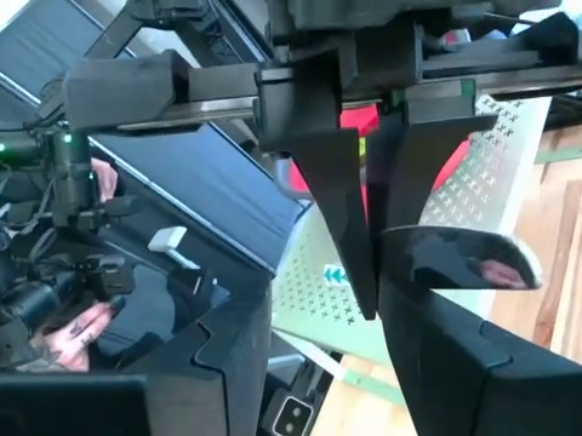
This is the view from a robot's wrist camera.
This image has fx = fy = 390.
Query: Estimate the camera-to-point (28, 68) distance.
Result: 190.5 cm
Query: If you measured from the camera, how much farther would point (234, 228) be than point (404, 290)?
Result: 211.6 cm
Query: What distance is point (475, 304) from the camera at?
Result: 24.2 cm
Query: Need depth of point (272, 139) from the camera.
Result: 11.9 cm
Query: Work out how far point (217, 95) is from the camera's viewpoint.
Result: 13.3 cm
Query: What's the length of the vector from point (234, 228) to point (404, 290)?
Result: 214.3 cm
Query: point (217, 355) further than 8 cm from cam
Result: no
